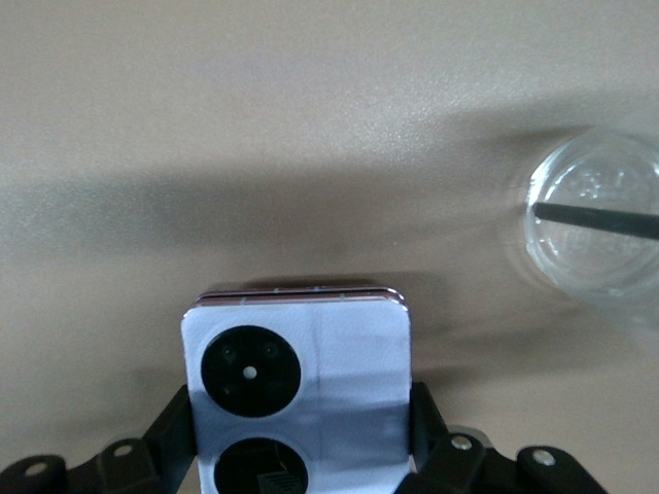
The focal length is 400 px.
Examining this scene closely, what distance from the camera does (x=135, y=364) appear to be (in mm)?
163

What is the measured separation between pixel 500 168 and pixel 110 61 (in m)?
0.147

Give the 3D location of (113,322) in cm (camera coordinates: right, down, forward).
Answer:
(-8.8, 3.0, 16.0)

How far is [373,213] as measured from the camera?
5.92 inches

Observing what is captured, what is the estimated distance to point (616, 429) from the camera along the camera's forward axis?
0.541 feet

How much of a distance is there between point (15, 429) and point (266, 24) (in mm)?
195

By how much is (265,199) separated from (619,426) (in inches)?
6.80

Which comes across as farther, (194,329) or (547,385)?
(547,385)

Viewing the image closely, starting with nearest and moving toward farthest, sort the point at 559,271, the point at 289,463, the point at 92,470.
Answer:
the point at 92,470, the point at 289,463, the point at 559,271

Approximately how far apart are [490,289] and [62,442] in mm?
191

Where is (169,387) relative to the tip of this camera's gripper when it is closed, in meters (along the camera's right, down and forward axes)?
(-0.057, -0.002, 0.001)

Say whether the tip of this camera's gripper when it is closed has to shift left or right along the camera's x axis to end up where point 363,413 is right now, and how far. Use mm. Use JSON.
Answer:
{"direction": "right", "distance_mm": 21}

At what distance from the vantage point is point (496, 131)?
144 mm

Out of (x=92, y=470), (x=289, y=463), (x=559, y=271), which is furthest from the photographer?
(x=559, y=271)

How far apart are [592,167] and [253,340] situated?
0.135m

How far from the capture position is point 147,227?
0.501 feet

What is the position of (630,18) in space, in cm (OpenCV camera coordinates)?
(10.3, -8.0, 13.7)

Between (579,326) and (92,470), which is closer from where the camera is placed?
(92,470)

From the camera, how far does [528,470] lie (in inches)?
3.78

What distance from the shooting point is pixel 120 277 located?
0.157 m

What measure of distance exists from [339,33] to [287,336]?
105mm

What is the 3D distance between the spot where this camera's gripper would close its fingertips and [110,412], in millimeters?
84

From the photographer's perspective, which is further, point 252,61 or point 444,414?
point 444,414

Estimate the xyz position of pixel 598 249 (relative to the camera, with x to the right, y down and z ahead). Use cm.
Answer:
(10.2, 0.0, 15.0)

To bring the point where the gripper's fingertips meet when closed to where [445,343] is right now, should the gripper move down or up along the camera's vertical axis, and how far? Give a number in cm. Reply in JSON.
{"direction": "up", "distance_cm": 2.2}

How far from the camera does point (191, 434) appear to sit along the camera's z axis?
136 millimetres

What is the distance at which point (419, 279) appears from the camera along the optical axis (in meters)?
0.155
